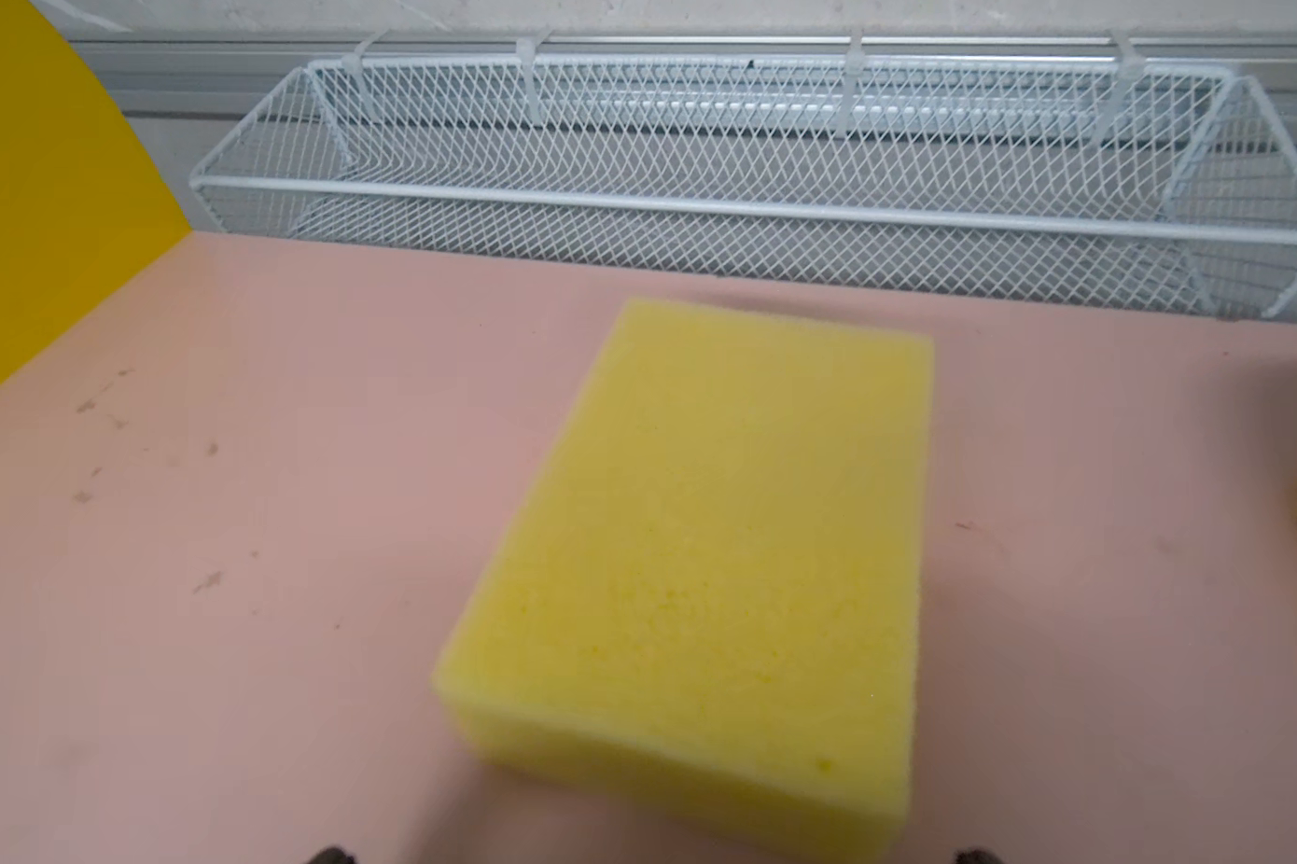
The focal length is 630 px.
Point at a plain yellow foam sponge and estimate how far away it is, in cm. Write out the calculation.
Pixel: (703, 581)
Endpoints: (498, 548), (918, 608)
Apparent size = √((918 - 498)² + (608 - 548)²) = 424 px
Real size ≈ 6.8 cm
Depth = focal length · real size / apparent size = 630 · 6.8 / 424 = 10.1 cm
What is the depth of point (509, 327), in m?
0.190
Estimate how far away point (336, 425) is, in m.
0.168
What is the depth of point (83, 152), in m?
0.196
